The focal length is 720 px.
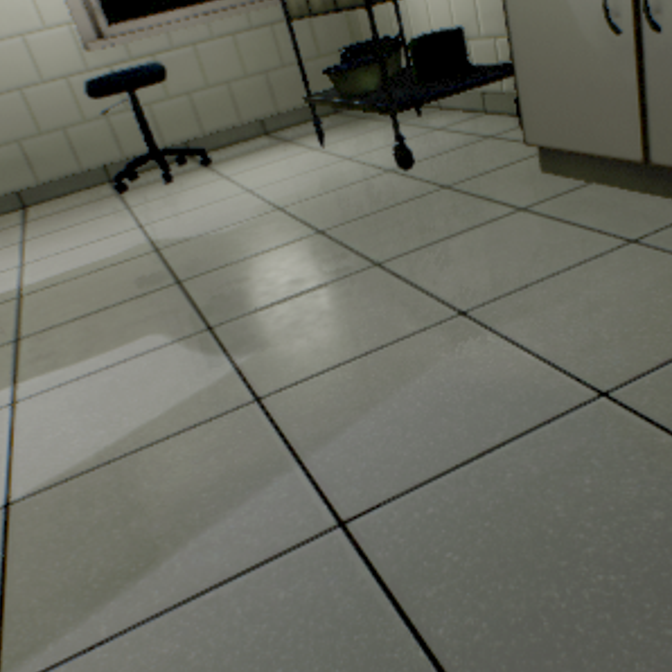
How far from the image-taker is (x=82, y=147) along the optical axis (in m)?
4.55

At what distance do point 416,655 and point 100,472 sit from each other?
825 millimetres

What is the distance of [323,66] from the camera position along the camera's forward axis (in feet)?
16.0

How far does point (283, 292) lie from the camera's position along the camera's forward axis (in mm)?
2090

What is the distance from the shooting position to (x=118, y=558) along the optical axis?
1177 mm

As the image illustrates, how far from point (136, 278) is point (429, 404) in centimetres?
156

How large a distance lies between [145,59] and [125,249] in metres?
1.99

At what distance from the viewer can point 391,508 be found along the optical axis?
1.09m

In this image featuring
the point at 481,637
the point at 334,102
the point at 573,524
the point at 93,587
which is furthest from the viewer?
the point at 334,102

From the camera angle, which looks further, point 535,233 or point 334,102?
point 334,102

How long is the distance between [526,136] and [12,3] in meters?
3.16

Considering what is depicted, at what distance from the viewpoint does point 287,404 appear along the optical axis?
1480 mm

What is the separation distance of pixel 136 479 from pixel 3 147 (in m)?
3.63

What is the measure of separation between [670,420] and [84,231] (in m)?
3.02

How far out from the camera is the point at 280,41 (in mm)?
4734

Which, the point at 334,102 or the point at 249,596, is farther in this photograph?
the point at 334,102

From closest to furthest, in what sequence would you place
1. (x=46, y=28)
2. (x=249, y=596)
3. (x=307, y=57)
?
(x=249, y=596)
(x=46, y=28)
(x=307, y=57)

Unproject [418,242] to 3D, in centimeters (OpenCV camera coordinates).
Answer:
(26, -28, 217)

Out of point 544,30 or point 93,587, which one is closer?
point 93,587

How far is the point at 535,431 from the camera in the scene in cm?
116

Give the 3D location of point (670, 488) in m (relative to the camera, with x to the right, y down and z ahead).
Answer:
(0.47, 0.21, 0.95)

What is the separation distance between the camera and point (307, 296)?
201cm

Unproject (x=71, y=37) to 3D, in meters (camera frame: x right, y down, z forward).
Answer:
(-1.44, -1.66, 4.37)
